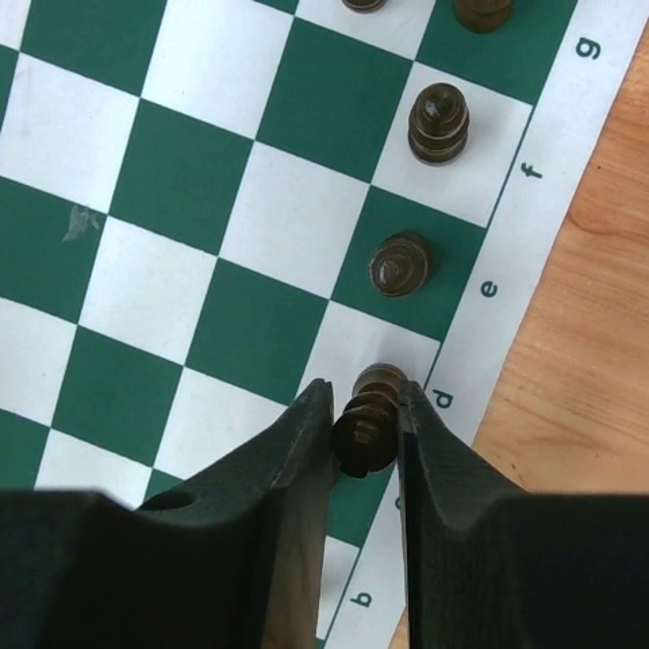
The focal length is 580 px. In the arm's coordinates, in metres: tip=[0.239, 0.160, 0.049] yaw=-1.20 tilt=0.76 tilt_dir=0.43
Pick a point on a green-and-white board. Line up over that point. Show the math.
Green-and-white board: at (160, 162)
Spot straight below the gripper: (366, 397)
Error right in the image ≈ -0.066 m
Error up in the image ≈ 0.064 m
Image right, in the arm's axes = (cos(yaw), sin(yaw)) = (cos(-1.20), sin(-1.20)) = (0.362, -0.932)
Image up, in the arm's axes = (-sin(yaw), cos(yaw)) = (0.932, 0.362)
Move = error right * image right + error up * image up = -0.066 * (0.362, -0.932) + 0.064 * (0.932, 0.362) = (0.036, 0.085) m
Target = tip + move = (0.239, 0.160) + (0.036, 0.085) = (0.275, 0.245) m
Length of the move = sqrt(0.036^2 + 0.085^2) = 0.092 m
Lined up already (within 0.02 m)? 0.092 >= 0.02, so no
